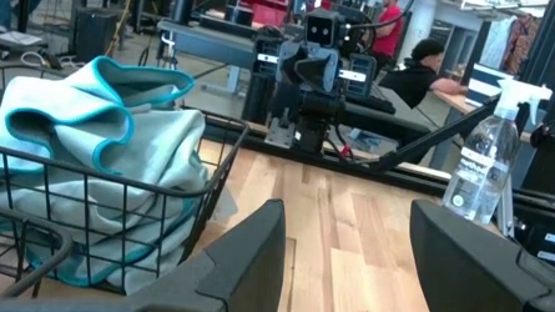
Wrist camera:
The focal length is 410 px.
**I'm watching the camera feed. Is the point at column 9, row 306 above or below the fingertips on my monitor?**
Below.

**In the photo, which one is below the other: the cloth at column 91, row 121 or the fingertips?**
The fingertips.

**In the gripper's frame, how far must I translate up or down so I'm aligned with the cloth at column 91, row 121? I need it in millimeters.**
Down 44mm.

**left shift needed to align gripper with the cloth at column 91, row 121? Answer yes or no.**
Yes

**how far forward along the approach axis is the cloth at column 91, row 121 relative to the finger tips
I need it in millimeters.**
Roughly 238mm.

